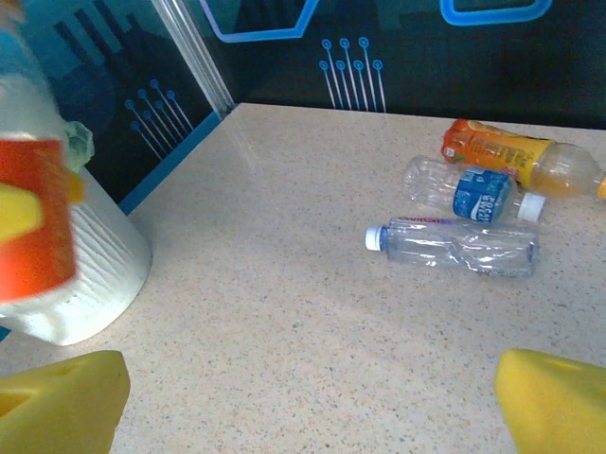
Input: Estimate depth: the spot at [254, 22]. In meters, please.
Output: 0.696 metres
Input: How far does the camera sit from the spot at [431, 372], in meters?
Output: 0.367 metres
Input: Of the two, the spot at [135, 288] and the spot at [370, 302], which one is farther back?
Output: The spot at [135, 288]
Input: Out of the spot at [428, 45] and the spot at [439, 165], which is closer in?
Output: The spot at [439, 165]
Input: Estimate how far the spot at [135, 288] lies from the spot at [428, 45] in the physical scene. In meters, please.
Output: 0.577 metres
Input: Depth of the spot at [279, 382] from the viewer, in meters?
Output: 0.410 metres
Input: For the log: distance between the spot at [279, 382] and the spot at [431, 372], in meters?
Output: 0.162 metres
